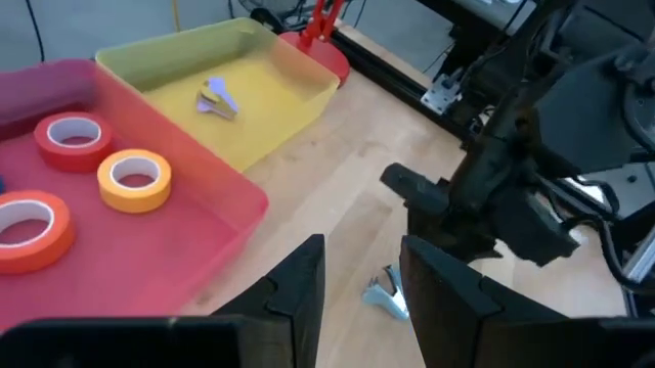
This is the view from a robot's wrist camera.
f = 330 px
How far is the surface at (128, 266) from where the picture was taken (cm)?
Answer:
Depth: 28.5 centimeters.
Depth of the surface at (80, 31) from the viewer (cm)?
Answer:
168.4 centimeters.
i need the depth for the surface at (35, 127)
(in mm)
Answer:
The camera is 329 millimeters from the surface at (35, 127).
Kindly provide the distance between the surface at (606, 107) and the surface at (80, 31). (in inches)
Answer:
Estimated: 87.0 inches.
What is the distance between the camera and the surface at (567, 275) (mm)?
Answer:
Approximately 495 millimeters.
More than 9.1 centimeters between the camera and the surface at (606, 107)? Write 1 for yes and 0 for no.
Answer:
1
